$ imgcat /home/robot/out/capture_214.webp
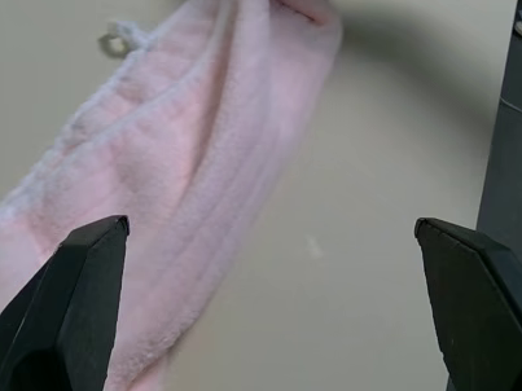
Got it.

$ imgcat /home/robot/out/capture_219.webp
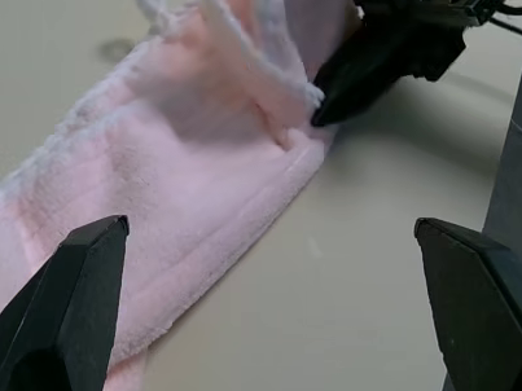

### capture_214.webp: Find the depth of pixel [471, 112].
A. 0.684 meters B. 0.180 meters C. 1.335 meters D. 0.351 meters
D. 0.351 meters

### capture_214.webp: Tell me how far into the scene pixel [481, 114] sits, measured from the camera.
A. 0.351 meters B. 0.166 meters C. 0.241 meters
A. 0.351 meters

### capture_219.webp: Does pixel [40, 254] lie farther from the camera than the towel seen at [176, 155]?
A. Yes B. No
B. No

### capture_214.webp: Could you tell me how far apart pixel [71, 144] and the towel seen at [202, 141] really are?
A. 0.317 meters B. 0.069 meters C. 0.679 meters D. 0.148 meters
B. 0.069 meters

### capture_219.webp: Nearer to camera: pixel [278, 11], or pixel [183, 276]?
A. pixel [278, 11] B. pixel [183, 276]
B. pixel [183, 276]

